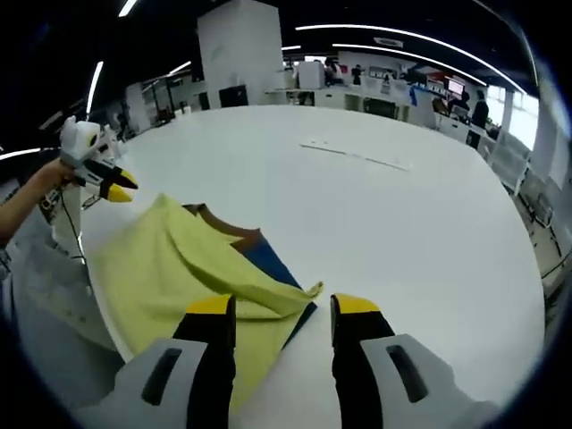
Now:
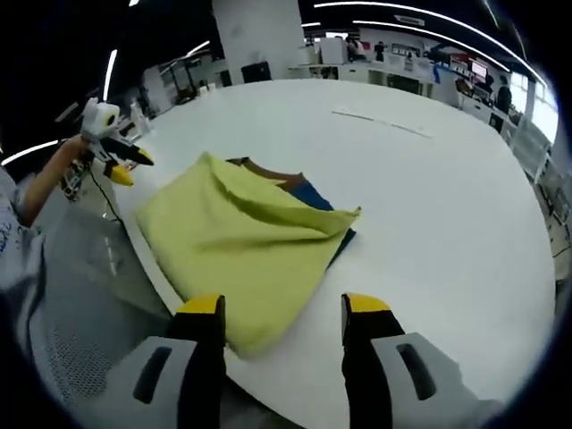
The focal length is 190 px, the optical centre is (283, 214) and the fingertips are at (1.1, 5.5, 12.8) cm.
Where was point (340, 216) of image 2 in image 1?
[294, 298]
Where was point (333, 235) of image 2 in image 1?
[288, 316]
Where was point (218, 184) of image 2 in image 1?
[170, 239]
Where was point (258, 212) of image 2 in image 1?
[209, 280]
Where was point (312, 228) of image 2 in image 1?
[265, 307]
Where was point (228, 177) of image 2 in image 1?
[181, 231]
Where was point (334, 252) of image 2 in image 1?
[290, 332]
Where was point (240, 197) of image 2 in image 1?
[190, 261]
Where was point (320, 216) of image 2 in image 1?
[273, 297]
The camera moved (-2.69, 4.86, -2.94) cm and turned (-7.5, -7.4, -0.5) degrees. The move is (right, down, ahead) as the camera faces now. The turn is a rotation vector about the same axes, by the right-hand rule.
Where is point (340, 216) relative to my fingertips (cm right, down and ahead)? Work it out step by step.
Same point in image 1: (294, 298)
Lens distortion: too large to triangulate
Estimated depth ~ 18.1 cm
Right of the camera ~ 5.6 cm
Down from the camera ~ 0.2 cm
Offset = (right, down, depth) - fingertips = (5.6, 0.2, 18.1) - (1.1, 5.5, 12.8) = (4.5, -5.3, 5.3) cm
Between the fingers? no
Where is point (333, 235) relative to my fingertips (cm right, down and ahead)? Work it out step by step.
Same point in image 1: (288, 316)
Lens distortion: too large to triangulate
Estimated depth ~ 19.5 cm
Right of the camera ~ 5.3 cm
Down from the camera ~ 2.2 cm
Offset = (right, down, depth) - fingertips = (5.3, 2.2, 19.5) - (1.1, 5.5, 12.8) = (4.2, -3.3, 6.7) cm
Between the fingers? no
